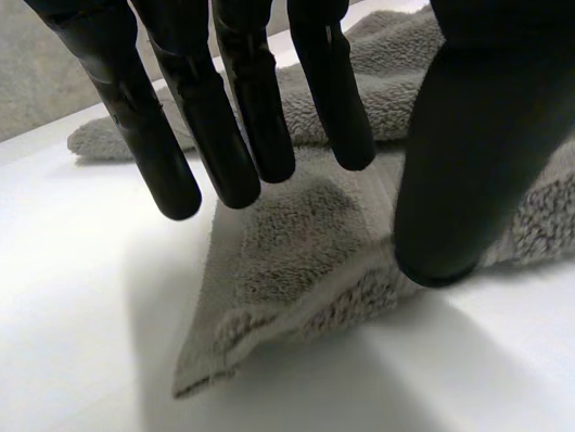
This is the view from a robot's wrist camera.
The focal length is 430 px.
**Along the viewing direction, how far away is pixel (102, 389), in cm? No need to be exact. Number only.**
20

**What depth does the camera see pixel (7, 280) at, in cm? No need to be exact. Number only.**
29

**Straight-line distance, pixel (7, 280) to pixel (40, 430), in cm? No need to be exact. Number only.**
13

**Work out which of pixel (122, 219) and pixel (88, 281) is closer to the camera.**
pixel (88, 281)

